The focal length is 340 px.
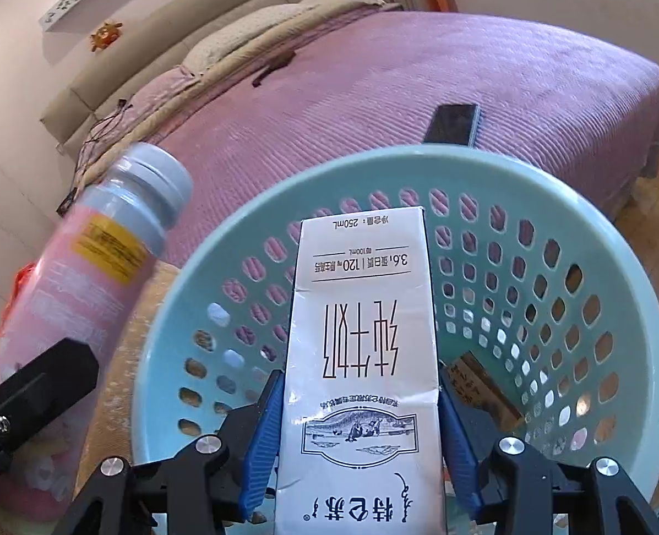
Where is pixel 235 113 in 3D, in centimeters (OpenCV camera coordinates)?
(-31.2, -50.6, 100.3)

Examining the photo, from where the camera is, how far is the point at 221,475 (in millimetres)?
70

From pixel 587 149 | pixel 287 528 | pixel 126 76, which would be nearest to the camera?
pixel 287 528

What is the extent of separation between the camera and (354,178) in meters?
0.22

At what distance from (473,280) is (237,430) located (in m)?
0.21

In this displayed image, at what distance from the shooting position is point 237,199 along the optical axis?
0.62 m

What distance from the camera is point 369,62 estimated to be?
83.4cm

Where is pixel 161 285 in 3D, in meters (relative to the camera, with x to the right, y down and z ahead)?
(-0.137, 0.012, 0.254)

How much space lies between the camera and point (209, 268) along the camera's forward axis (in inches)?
8.67

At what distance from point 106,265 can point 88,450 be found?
13.3 cm

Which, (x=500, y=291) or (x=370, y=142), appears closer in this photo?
(x=500, y=291)

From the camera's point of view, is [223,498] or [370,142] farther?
[370,142]

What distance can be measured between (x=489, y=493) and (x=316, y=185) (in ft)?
0.66

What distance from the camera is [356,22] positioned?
130.8 centimetres

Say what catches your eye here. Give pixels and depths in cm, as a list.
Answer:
- white milk carton (362, 360): 11.2 cm
- brown box (484, 392): 25.0 cm
- bottle (87, 282): 9.9 cm
- basket (637, 327): 9.1 cm

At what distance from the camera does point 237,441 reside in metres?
0.08

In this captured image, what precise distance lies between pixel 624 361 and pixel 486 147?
419 mm

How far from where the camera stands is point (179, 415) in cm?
17.6
